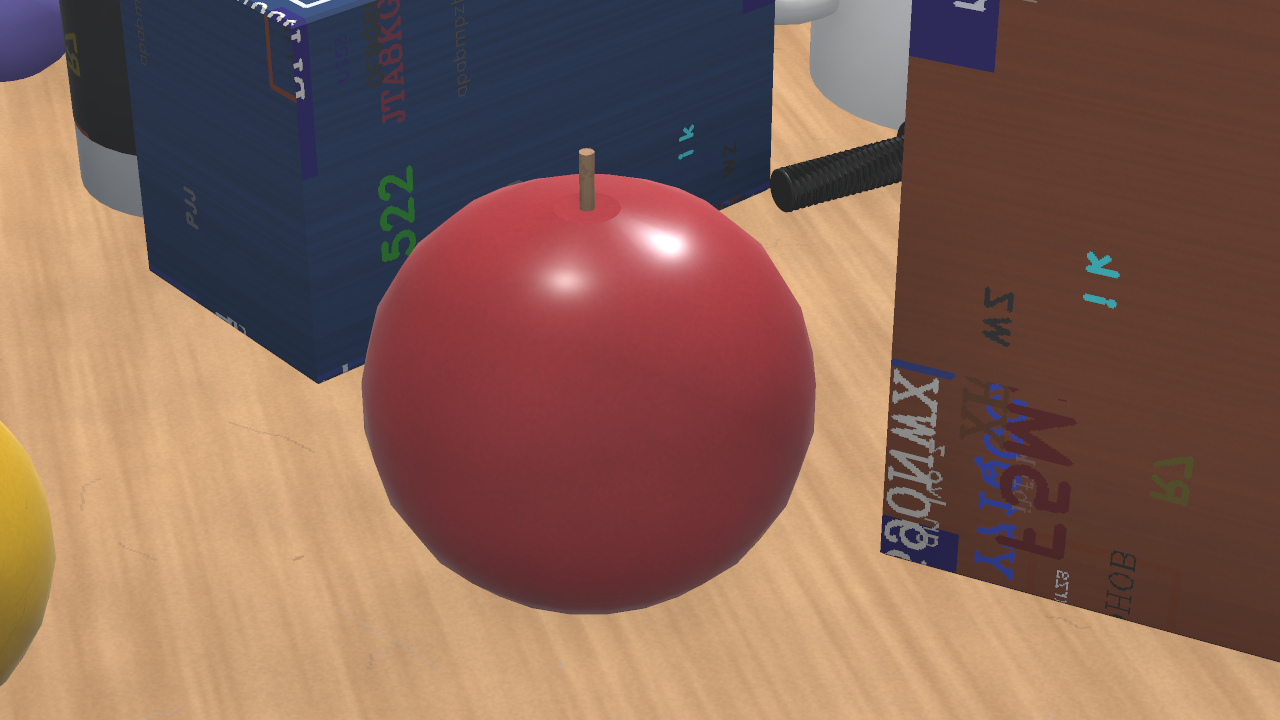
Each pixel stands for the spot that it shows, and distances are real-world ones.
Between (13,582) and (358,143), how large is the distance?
12.6cm

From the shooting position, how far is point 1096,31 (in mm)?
404

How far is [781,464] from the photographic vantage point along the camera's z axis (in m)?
0.434

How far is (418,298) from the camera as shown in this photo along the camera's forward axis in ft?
1.410

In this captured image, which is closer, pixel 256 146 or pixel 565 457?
pixel 565 457

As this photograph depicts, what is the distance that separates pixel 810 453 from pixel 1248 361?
0.103 meters

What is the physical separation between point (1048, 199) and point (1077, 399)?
0.036 metres

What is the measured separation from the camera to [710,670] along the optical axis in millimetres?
443

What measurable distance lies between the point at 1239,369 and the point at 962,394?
0.158 ft

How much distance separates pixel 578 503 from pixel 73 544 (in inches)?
4.24

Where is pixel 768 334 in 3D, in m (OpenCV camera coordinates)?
(0.021, -0.004, 0.429)

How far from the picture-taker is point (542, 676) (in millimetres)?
442

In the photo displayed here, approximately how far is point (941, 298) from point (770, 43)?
0.468 ft

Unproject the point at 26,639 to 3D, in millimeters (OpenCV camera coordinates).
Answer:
(-96, 44, 419)

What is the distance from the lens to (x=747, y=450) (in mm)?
425

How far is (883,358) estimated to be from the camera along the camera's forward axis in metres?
0.528

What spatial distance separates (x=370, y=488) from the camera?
489 millimetres

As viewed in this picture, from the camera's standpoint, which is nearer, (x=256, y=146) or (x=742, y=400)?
(x=742, y=400)

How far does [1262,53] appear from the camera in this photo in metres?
0.394

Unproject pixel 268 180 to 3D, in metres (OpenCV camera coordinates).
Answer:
(-0.070, -0.034, 0.504)
